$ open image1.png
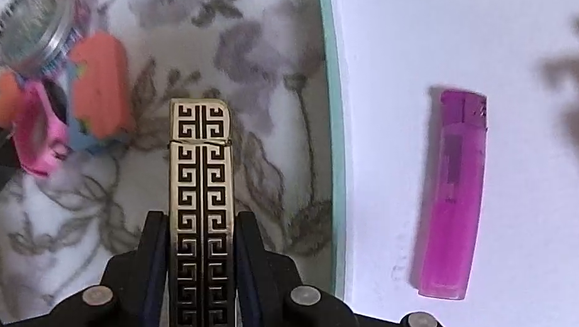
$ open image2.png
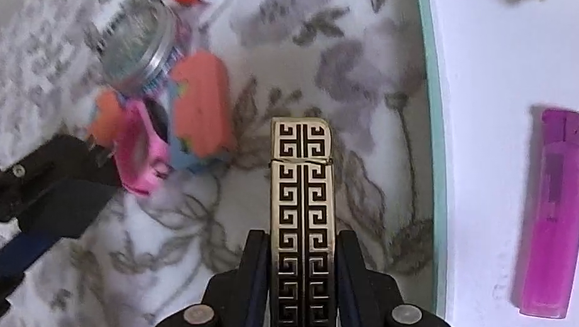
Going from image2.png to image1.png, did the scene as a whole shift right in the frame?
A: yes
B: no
B

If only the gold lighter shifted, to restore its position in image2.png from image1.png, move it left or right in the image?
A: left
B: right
B

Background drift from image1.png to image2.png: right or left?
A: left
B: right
B

